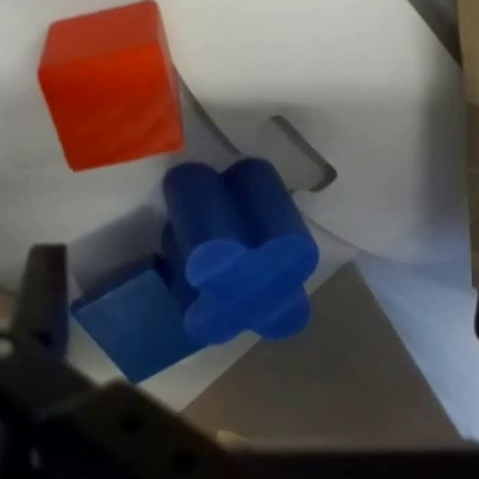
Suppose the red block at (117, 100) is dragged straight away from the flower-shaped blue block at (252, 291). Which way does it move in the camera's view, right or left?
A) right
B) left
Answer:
B
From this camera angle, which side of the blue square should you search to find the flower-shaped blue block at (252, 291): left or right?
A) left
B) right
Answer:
B
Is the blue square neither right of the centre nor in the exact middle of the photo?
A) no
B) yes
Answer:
B
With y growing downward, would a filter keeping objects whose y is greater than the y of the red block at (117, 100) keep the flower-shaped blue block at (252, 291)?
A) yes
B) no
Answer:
A
